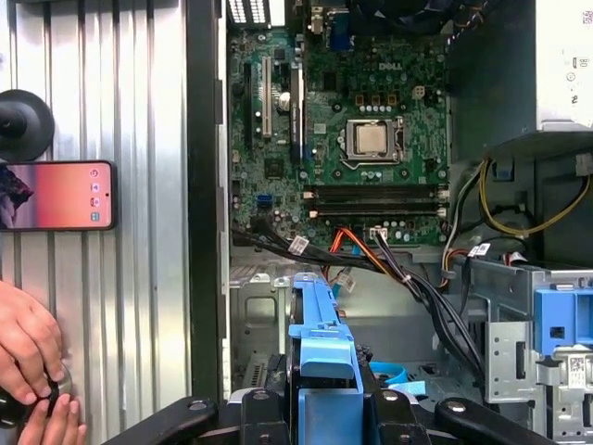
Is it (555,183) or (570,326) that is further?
(555,183)

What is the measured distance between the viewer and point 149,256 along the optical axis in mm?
425

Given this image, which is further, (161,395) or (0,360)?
(161,395)

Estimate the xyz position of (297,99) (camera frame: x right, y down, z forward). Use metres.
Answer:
(0.001, -0.118, 0.339)

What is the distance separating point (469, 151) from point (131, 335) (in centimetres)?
42.9

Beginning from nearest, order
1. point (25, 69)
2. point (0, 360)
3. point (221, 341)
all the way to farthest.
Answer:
point (221, 341) → point (0, 360) → point (25, 69)

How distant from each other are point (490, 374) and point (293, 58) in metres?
0.359

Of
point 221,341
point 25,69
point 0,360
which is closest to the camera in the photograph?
point 221,341

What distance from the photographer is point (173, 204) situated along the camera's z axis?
0.424m

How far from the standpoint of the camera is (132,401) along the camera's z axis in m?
0.431

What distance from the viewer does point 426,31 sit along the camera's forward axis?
0.356 m

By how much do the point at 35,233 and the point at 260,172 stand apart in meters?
0.274

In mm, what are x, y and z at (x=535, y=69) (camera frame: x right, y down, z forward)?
(180, -119, 273)

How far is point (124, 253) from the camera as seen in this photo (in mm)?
426

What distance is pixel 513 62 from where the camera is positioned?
299 mm

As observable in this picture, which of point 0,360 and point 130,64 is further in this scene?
point 130,64

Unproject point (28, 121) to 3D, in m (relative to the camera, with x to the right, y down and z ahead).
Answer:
(-0.306, -0.120, 0.413)

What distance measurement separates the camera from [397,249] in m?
0.423

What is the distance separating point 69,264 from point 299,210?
276mm

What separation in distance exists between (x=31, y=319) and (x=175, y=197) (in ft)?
0.669

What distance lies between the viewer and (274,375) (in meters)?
0.131

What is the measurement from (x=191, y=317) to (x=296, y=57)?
0.260 metres

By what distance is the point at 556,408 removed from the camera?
0.901ft
